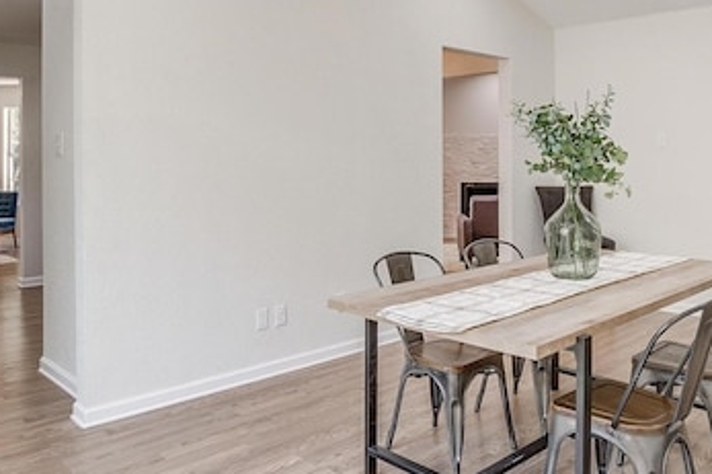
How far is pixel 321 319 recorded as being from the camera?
415cm

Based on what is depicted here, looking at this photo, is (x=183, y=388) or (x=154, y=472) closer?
(x=154, y=472)

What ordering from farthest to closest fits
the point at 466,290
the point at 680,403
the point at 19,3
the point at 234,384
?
1. the point at 19,3
2. the point at 234,384
3. the point at 466,290
4. the point at 680,403

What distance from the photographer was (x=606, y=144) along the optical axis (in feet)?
8.36

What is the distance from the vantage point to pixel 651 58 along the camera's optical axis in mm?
5125

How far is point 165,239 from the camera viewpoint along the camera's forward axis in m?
3.41

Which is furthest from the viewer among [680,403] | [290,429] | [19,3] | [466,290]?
[19,3]

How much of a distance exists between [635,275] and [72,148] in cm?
273

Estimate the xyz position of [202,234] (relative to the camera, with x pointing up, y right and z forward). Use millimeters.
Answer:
(21, -805, 3541)

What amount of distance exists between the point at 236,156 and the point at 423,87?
1.59 m

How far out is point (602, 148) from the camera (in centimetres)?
253

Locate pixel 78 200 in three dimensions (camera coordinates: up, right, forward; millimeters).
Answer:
(184, -1292, 3164)

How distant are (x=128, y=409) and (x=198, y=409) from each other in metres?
0.33

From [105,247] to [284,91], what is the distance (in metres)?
1.31

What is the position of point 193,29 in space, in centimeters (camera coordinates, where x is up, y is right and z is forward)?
(109, -84, 339)

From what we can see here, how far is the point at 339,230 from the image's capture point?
4168 millimetres

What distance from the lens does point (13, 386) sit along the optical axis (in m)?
3.85

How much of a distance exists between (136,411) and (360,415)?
1.10 m

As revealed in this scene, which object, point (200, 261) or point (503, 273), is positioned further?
point (200, 261)

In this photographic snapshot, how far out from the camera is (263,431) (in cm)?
315

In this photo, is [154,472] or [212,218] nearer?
[154,472]

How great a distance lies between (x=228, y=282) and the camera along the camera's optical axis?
368 cm

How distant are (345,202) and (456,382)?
1.83m
